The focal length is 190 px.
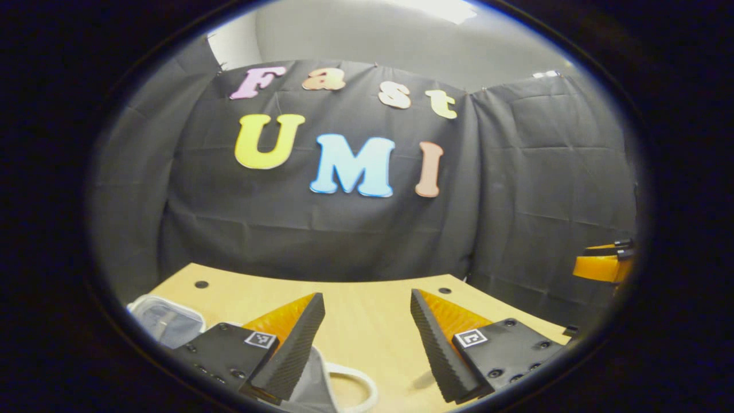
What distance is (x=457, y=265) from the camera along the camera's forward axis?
831 millimetres

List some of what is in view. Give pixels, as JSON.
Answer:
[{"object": "wooden table", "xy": [367, 321]}, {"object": "white suitcase", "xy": [163, 321]}]

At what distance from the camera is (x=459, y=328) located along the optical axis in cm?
6.3

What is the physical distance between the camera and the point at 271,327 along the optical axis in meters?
0.066

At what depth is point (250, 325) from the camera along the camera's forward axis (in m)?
0.062
